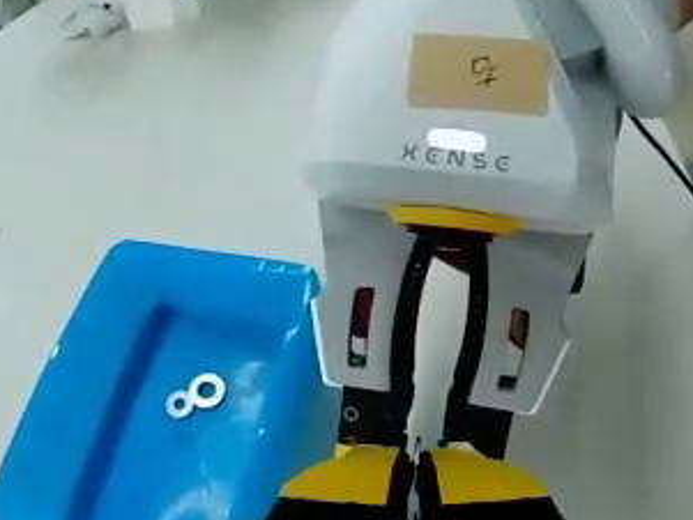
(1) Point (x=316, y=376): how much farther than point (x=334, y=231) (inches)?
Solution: 3.6
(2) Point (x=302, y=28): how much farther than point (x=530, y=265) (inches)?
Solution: 15.9
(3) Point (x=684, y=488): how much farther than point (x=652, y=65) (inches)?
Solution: 4.2
